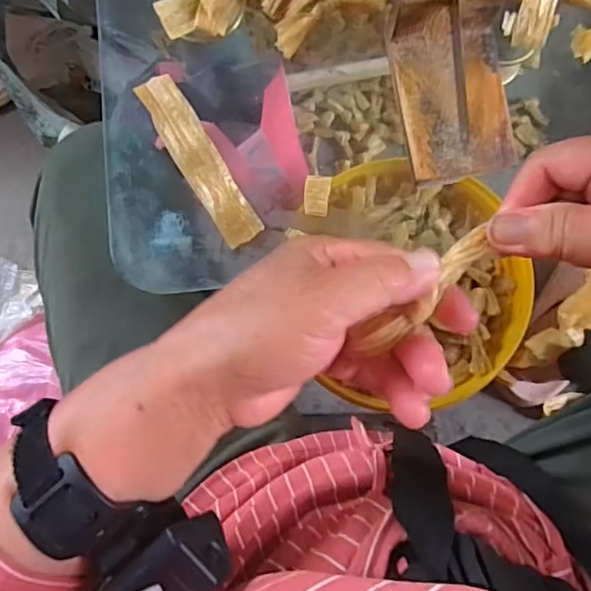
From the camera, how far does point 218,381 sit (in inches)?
8.69

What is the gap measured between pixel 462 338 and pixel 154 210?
35.9 cm

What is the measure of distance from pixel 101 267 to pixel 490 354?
0.40 m

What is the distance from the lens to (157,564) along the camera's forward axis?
236 mm

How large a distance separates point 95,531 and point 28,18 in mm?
715

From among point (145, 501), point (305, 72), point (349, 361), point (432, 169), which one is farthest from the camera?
point (305, 72)

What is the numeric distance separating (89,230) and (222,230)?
101mm

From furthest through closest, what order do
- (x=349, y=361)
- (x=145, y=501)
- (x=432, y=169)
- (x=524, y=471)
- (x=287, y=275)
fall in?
(x=524, y=471), (x=432, y=169), (x=349, y=361), (x=145, y=501), (x=287, y=275)

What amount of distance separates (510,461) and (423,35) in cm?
29.3

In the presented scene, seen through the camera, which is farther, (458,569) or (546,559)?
(546,559)

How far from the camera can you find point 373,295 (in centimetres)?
22.5

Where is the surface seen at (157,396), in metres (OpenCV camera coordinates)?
(-0.055, 0.040, 0.223)

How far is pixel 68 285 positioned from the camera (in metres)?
0.40

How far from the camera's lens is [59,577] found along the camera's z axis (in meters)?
0.24

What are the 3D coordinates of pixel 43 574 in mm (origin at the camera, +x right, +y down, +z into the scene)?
(-105, 116, 234)

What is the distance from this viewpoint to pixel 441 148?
1.134 ft

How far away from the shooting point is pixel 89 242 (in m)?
0.39

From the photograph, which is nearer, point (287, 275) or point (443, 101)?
point (287, 275)

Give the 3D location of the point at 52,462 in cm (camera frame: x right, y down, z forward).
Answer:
(-9.9, 6.8, 22.8)

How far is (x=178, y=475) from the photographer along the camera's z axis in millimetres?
249

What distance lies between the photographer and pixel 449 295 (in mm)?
247

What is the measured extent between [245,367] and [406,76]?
0.23 meters
